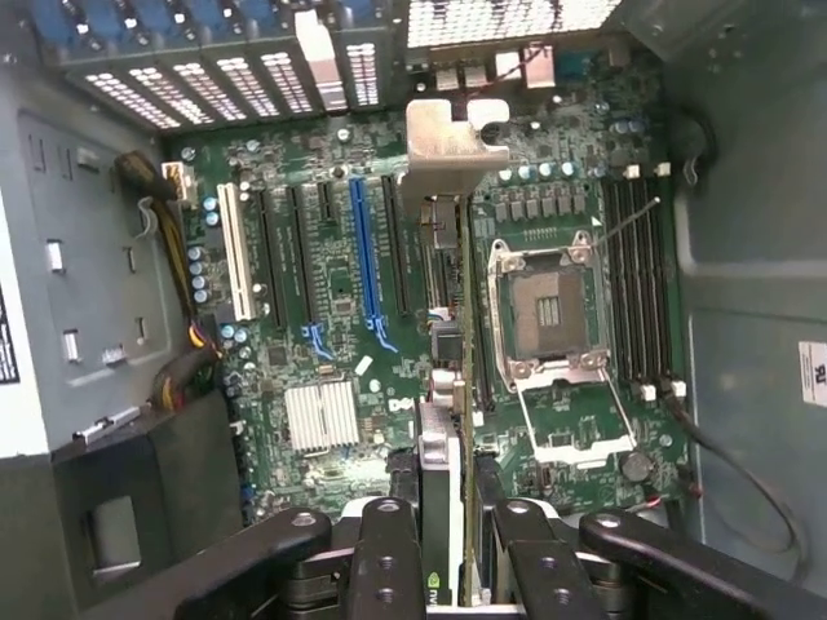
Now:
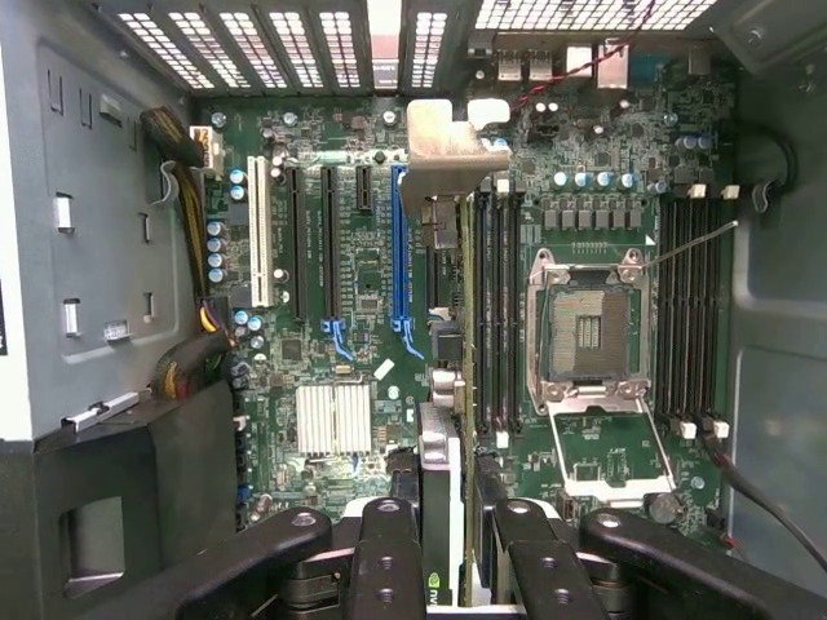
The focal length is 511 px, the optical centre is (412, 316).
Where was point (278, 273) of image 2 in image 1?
[257, 287]
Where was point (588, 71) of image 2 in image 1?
[517, 74]
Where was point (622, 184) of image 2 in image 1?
[563, 172]
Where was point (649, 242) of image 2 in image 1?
[595, 223]
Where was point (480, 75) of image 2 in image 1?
[420, 87]
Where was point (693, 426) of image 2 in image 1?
[652, 389]
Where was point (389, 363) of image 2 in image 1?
[367, 359]
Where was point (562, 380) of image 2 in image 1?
[528, 358]
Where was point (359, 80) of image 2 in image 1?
[310, 105]
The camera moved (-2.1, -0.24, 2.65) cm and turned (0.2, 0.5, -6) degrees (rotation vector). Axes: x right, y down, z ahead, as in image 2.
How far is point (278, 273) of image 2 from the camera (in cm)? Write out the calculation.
Same point in image 1: (257, 287)
Lens distortion: small
Without the rotation = (257, 287) rotated by (-0.2, -0.5, 6) degrees = (256, 272)
Disparity in x = 256 − 278 = -22 px
Pixels from centre = 256 − 412 = -156 px
Depth = (focal length × move right − pixels from centre × move ahead) ÷ disparity = (511 × (-2.1) − (-156) × 2.65) ÷ (-22) = (-1073.1 − (-413.4)) ÷ (-22) = -659.7 ÷ (-22) = 30.0 cm
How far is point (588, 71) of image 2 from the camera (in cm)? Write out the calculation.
Same point in image 1: (517, 74)
Lens distortion: small
Without the rotation = (517, 74) rotated by (-0.2, -0.5, 6) degrees = (537, 89)
Disparity in x = 537 − 588 = -51 px
Pixels from centre = 537 − 412 = 125 px
Depth = (focal length × move right − pixels from centre × move ahead) ÷ disparity = (511 × (-2.1) − 125 × 2.65) ÷ (-51) = (-1073.1 − 331.25) ÷ (-51) = -1404.35 ÷ (-51) = 27.5 cm
